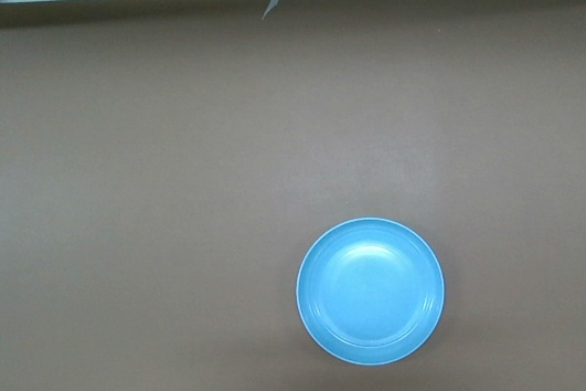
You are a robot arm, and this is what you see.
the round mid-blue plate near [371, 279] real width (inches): 7.7
